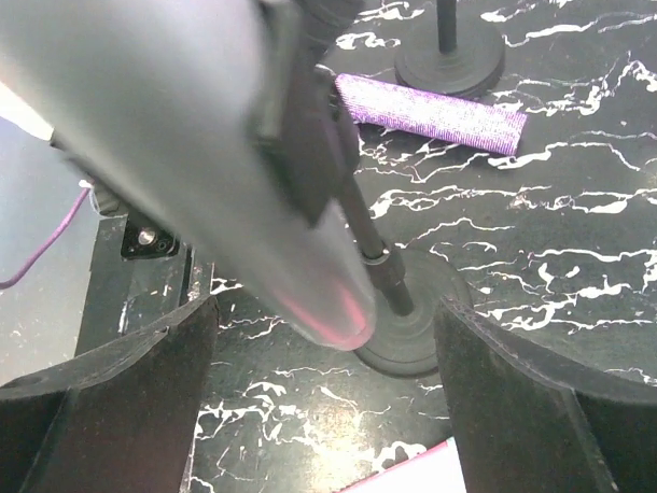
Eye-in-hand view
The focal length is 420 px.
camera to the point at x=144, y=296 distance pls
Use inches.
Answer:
17 in
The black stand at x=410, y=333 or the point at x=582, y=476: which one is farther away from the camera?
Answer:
the black stand at x=410, y=333
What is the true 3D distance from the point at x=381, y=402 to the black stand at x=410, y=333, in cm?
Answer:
6 cm
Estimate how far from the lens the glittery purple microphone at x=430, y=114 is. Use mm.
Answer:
384 mm
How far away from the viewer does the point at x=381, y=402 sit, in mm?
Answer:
338 mm
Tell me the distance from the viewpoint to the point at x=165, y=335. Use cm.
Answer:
10 cm
